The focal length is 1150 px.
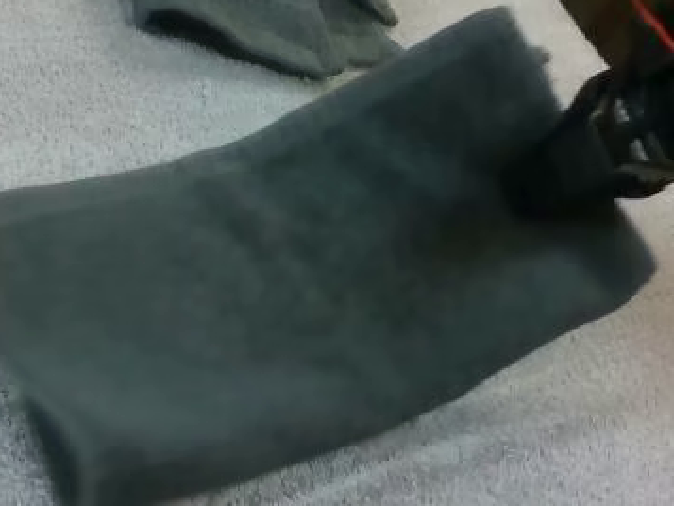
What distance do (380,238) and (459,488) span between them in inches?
4.55

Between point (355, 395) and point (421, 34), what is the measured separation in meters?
0.27

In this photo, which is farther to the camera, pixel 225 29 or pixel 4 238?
pixel 225 29

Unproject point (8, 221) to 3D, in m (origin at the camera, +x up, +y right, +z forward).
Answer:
(0.012, -0.128, 0.452)

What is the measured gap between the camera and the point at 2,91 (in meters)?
0.50

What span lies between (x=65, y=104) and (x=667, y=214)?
0.36m

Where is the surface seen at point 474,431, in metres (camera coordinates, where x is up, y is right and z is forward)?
(-0.080, 0.062, 0.513)

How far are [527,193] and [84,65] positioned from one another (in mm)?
209

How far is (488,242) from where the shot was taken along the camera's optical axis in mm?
520

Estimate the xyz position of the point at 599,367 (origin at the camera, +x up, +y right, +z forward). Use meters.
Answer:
(-0.057, 0.132, 0.576)

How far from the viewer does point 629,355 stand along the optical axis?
0.59 m

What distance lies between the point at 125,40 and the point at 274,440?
0.22 m

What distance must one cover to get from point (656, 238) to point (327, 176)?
0.24 metres

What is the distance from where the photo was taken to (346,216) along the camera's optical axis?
1.694 feet

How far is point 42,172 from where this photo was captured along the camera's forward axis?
1.592 ft

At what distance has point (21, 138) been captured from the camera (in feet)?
1.61

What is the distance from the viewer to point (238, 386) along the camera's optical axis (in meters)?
0.45

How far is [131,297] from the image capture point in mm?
457

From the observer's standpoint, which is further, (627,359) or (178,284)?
(627,359)

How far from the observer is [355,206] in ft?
1.70
